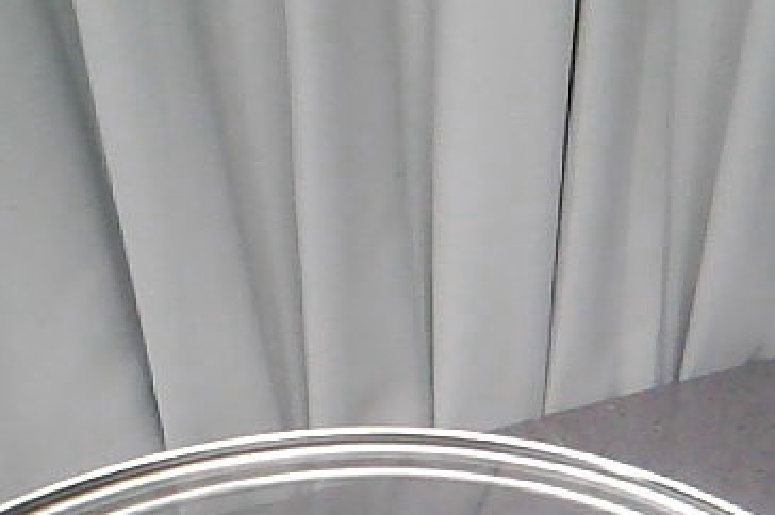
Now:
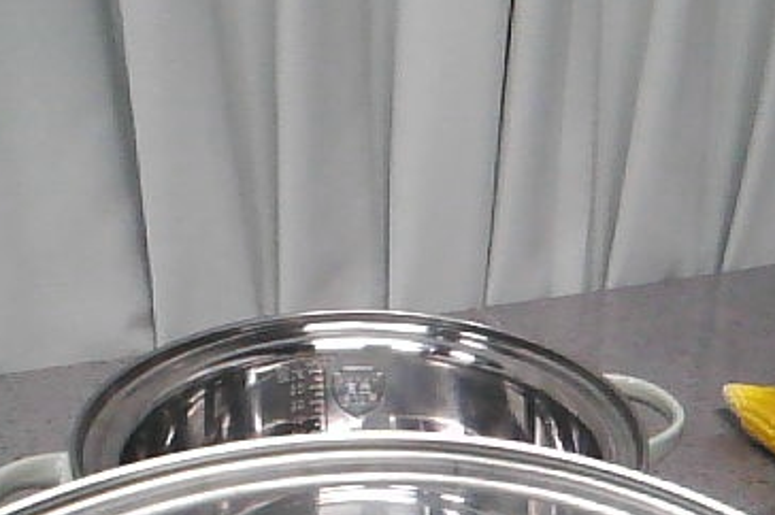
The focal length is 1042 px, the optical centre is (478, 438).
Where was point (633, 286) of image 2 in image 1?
[712, 374]
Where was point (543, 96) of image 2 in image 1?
[608, 183]
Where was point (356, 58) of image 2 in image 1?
[388, 168]
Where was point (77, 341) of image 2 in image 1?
hidden
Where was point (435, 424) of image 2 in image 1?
out of view
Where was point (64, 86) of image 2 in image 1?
[46, 243]
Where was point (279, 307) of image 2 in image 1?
hidden
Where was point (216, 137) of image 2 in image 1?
[228, 278]
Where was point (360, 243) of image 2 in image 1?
[401, 362]
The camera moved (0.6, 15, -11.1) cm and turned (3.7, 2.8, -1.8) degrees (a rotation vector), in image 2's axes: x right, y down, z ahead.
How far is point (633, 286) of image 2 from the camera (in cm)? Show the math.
Match in image 1: (712, 374)
Lens distortion: small
Corrected for the turn = (712, 374) rotated by (-3.7, -2.8, 1.8) degrees = (660, 448)
Shift in y = 448 - 286 = 162 px
Pixels from centre = 448 - 438 = 10 px
Depth = (focal length * move down - pixels from centre * move ahead) / shift = (1042 * 15 - 10 * (-11.1)) / 162 = (15630 - (-111)) / 162 = 15741 / 162 = 97.2 cm
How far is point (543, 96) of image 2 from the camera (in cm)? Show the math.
Match in image 1: (608, 183)
Lens distortion: small
Corrected for the turn = (608, 183) rotated by (-3.7, -2.8, 1.8) degrees = (562, 258)
Shift in y = 258 - 96 = 162 px
Pixels from centre = 258 - 438 = -180 px
Depth = (focal length * move down - pixels from centre * move ahead) / shift = (1042 * 15 - (-180) * (-11.1)) / 162 = (15630 - 1998) / 162 = 13632 / 162 = 84.1 cm
